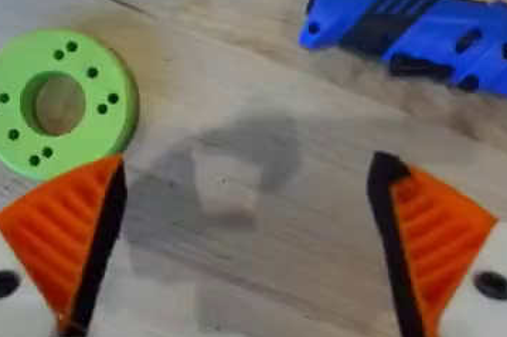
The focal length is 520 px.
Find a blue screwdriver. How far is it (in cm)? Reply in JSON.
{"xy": [460, 41], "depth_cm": 27.6}
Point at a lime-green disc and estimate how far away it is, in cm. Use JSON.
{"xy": [46, 57], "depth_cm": 29.8}
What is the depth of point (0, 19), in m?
0.32
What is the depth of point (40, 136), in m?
0.30
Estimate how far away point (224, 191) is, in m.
0.32
